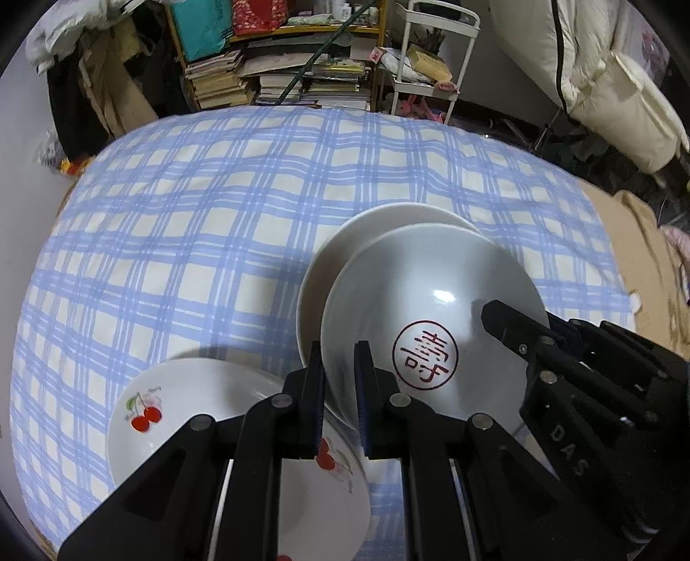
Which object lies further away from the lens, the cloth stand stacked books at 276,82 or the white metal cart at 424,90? The cloth stand stacked books.
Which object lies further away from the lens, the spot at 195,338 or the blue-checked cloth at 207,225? The blue-checked cloth at 207,225.
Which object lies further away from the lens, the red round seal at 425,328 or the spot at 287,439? The red round seal at 425,328.
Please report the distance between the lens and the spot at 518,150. 0.304 m.
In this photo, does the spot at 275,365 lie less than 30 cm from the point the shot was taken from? Yes.
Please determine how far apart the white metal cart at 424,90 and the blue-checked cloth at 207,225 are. 0.713 m.
